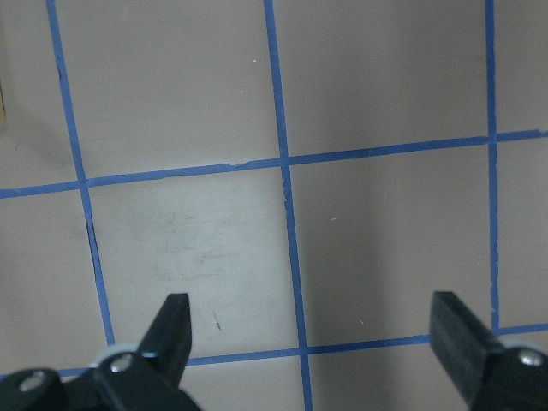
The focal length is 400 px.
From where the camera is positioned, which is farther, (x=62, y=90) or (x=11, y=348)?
(x=11, y=348)

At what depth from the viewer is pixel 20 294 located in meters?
0.475

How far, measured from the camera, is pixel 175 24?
44.3 centimetres

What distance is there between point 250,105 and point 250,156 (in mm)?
57

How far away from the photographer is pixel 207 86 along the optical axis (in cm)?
45.0

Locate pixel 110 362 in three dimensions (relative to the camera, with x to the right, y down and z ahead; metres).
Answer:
(-0.040, 0.038, 0.094)

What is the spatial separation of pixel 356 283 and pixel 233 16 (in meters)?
0.338

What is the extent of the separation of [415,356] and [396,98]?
0.307 meters

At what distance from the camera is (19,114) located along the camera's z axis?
45.3 cm

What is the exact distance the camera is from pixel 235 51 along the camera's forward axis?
1.463ft

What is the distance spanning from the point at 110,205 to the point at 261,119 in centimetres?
20.3

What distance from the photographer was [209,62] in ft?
1.467

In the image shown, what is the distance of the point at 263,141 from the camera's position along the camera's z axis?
1.495ft

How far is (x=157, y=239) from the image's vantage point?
0.467 metres

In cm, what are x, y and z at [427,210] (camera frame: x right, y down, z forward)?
(17.5, 0.6, 46.2)

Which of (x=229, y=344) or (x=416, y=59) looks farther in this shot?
(x=229, y=344)

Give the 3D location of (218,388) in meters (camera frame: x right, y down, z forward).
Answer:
(-0.072, 0.225, 0.485)

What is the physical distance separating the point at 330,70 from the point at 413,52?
9.5 cm

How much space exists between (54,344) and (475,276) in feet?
1.686

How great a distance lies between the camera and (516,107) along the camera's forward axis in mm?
451
